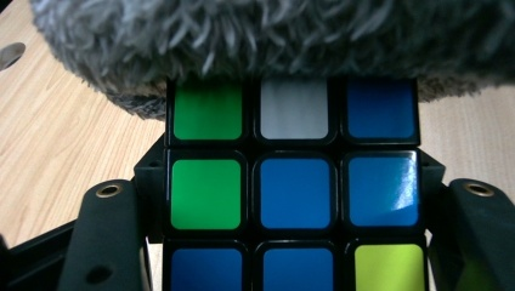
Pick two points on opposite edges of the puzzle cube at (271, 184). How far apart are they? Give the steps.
Actual span ≈ 6.4 cm
Endpoints: (165, 184), (419, 184)
Span in pixels = 419 - 165 = 254 px
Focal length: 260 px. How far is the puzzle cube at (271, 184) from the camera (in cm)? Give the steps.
Depth = focal length × actual span / span in pixels = 260 × 6.4 / 254 = 6.6 cm
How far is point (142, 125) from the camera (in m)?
0.220
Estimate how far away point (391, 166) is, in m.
0.067
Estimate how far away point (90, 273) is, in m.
0.048
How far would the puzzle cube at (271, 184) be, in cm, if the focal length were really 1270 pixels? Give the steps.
Depth = focal length × actual span / span in pixels = 1270 × 6.4 / 254 = 32.0 cm
